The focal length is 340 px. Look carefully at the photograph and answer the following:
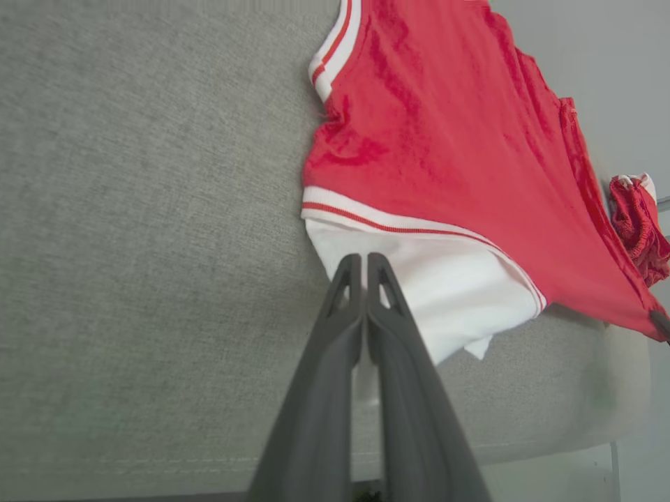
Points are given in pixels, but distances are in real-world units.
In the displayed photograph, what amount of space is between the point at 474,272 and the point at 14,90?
0.212m

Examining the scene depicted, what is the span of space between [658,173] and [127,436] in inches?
53.54

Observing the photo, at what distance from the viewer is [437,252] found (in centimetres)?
18.6

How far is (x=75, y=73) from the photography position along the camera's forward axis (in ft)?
0.447

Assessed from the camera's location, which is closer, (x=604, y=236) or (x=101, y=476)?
(x=101, y=476)

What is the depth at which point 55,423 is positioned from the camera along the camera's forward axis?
0.403 ft

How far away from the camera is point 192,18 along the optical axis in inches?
6.44

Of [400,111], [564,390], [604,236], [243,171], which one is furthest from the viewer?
[604,236]

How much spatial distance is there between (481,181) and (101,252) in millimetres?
246

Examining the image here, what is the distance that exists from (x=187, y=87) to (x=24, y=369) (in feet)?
0.409

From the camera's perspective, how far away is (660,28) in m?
0.575

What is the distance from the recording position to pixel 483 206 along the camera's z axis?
250mm

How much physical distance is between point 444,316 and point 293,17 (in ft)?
0.617

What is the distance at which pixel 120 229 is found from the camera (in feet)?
0.465

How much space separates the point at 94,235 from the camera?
0.450 ft

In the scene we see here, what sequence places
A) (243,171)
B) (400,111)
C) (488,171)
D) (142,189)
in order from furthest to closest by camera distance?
(488,171) > (400,111) > (243,171) > (142,189)

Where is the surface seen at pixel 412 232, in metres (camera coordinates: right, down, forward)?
(0.046, -0.011, 0.200)

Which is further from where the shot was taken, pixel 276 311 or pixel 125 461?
pixel 276 311

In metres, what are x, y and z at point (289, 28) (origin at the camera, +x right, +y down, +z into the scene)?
(-0.026, -0.127, 0.192)

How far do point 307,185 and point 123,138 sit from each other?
0.081 metres

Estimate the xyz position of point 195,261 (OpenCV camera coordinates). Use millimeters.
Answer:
(-60, 4, 156)

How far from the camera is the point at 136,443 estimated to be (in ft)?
0.442

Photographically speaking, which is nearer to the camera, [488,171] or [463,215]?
[463,215]
